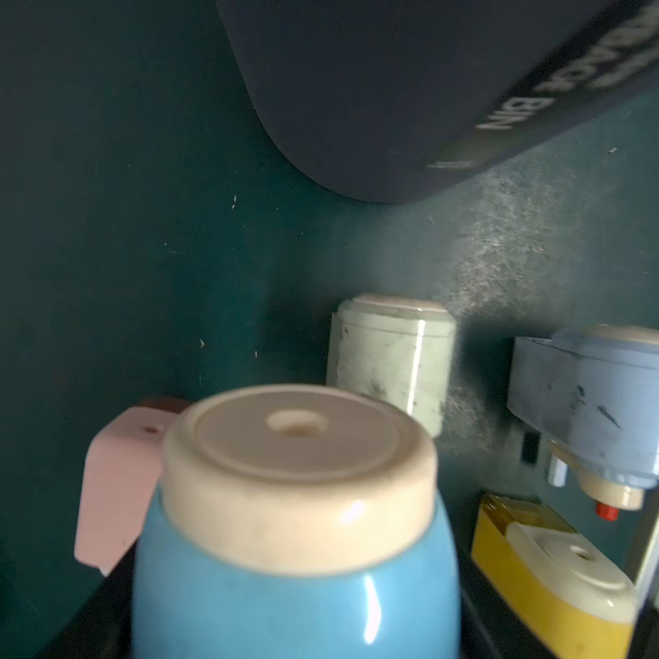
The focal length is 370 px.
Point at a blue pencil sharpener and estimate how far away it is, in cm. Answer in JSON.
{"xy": [295, 569], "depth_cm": 5.5}
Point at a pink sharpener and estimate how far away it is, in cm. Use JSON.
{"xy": [111, 495], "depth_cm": 18.3}
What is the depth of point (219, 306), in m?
0.254
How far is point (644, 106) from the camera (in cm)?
24.1
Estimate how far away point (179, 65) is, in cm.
24.4
